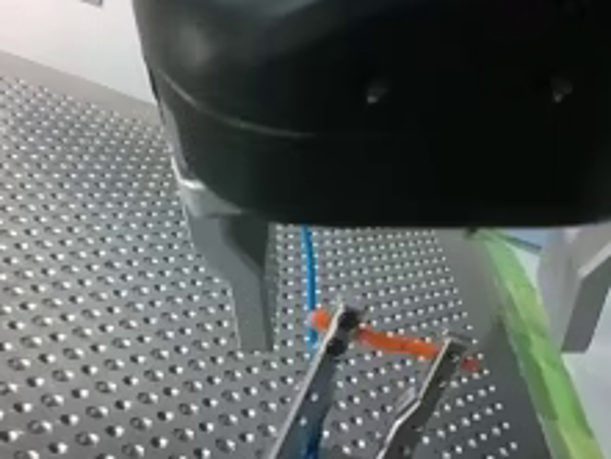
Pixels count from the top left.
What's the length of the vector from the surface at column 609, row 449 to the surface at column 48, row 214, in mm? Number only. 384
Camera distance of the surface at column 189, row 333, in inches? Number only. 18
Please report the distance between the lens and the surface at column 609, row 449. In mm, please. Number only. 519
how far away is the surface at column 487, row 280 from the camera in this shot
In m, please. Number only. 0.71
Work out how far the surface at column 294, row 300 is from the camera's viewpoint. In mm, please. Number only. 549
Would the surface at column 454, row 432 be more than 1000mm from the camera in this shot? no
